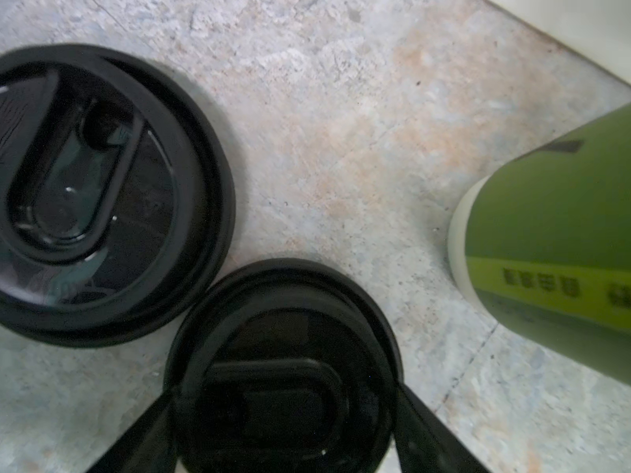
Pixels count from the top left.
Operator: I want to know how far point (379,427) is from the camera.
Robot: around 8.6 centimeters
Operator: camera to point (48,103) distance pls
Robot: around 6.4 centimeters
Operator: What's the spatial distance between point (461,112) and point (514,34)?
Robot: around 4.1 centimeters
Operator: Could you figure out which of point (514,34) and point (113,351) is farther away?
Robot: point (514,34)
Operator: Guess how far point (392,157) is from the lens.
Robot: around 11.5 centimeters
